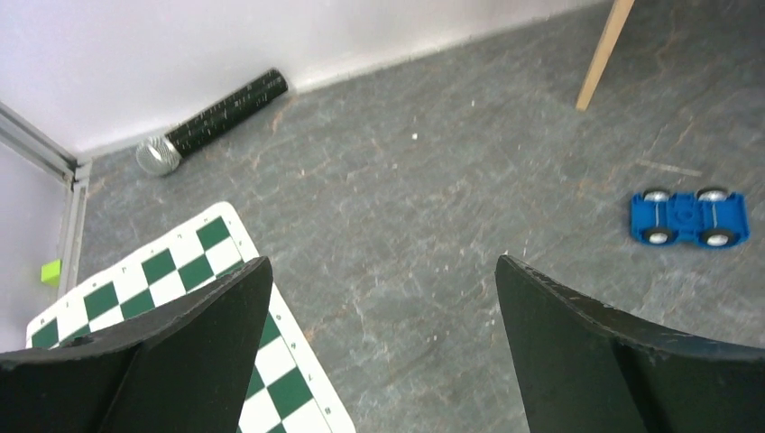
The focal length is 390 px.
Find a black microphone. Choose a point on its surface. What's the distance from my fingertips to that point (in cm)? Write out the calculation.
Where the fingertips would meet: at (383, 266), depth ≈ 14.9 cm
Black microphone: at (216, 108), depth ≈ 55.0 cm
Forward = object depth - fingertip depth = 55.0 - 14.9 = 40.1 cm
Right of the fingertips ≈ -24.1 cm
Down from the fingertips ≈ -17.3 cm
Distance = √(forward² + right² + down²) = √(40.1² + (-24.1)² + (-17.3)²) = 49.9 cm
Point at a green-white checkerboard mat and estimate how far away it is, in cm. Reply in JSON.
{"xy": [172, 280], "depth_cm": 46.2}
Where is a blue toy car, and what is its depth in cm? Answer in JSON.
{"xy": [689, 217], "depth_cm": 39.8}
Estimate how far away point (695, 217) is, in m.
0.397
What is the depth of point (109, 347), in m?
0.067
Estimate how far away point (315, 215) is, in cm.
48.7
